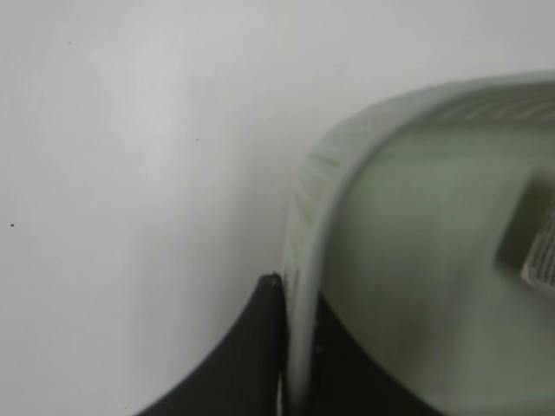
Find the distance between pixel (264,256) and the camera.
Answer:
22.2cm.
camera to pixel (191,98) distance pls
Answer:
20.9cm.
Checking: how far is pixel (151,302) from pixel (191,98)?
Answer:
10.6cm.
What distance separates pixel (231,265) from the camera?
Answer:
22.1cm.
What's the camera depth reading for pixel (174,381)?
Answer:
22.5cm.
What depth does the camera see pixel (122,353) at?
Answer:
22.2cm.
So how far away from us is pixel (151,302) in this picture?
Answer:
22.0cm.
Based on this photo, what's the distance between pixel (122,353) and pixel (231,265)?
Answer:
7.2cm.
